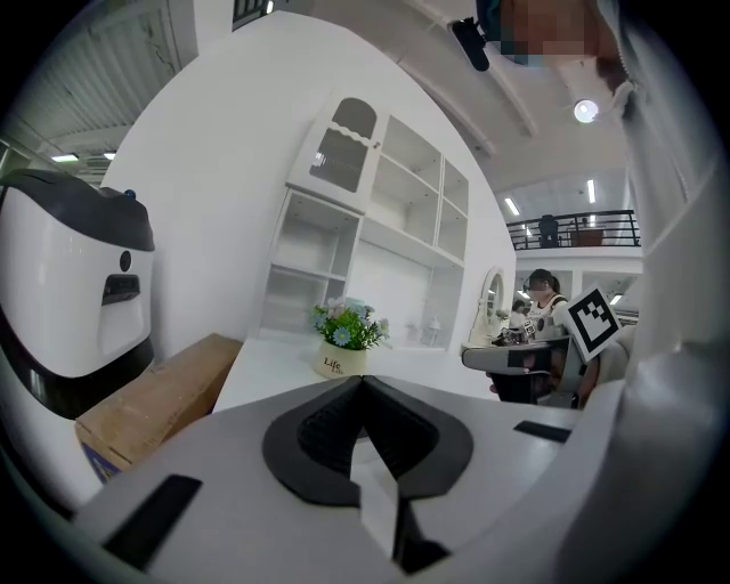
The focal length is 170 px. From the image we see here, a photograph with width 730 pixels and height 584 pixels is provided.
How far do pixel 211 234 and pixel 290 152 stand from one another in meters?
0.535

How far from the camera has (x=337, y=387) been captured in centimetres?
9.3

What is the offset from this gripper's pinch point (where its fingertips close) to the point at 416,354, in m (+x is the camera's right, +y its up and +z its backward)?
(0.245, -0.231, -0.642)

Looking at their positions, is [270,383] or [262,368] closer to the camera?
[270,383]

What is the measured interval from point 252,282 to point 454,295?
1055mm

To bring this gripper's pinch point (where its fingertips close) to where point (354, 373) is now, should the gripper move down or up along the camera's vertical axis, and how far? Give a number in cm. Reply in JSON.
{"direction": "down", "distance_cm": 12.7}

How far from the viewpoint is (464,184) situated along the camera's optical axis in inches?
37.81

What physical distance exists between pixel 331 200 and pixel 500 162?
6.311 metres

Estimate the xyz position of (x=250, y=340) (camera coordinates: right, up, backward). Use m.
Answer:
(-0.335, -0.143, -0.454)

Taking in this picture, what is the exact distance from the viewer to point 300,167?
0.482 metres

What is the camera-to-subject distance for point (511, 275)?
78.26 inches

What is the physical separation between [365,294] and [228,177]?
0.878 m

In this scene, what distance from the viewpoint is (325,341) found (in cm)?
38.2

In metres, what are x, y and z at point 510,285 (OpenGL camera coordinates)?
(2.065, 0.101, -1.966)

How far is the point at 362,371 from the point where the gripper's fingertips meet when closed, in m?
0.299

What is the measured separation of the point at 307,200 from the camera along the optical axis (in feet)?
1.740

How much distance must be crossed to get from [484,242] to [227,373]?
2093 mm

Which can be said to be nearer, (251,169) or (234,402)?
(234,402)

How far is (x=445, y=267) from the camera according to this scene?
1022mm

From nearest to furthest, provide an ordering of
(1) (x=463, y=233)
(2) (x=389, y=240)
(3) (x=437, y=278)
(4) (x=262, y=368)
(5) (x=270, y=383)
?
(5) (x=270, y=383) → (4) (x=262, y=368) → (2) (x=389, y=240) → (1) (x=463, y=233) → (3) (x=437, y=278)

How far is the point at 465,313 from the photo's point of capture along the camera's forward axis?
1.385m

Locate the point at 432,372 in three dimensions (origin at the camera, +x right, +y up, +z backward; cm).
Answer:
(24.2, -27.3, -53.5)

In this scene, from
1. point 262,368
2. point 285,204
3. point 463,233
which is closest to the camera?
point 262,368

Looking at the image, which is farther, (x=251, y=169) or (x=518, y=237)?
(x=518, y=237)

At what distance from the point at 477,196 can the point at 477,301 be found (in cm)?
105.8

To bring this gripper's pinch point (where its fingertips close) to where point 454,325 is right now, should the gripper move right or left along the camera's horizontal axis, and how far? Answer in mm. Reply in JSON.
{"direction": "right", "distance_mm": 520}

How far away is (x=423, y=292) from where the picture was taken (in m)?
1.106
